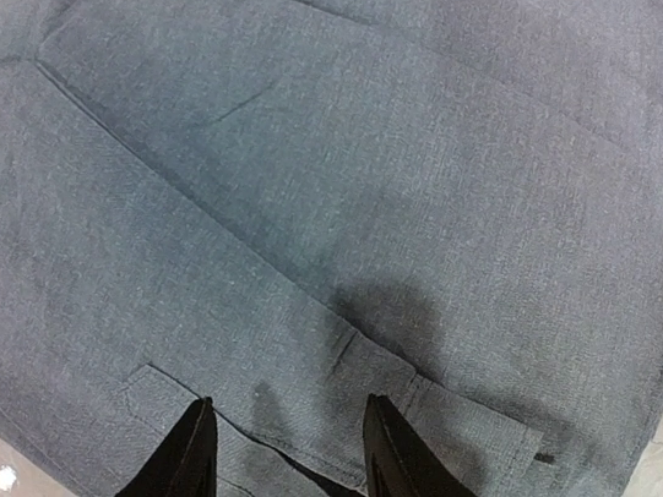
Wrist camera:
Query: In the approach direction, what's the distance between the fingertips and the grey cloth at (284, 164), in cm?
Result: 8.2 cm.
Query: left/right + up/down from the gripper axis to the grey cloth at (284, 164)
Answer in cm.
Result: 0.1 cm to the left; 3.6 cm up.
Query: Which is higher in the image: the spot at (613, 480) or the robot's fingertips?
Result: The robot's fingertips.
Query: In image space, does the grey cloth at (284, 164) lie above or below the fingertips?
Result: Above.
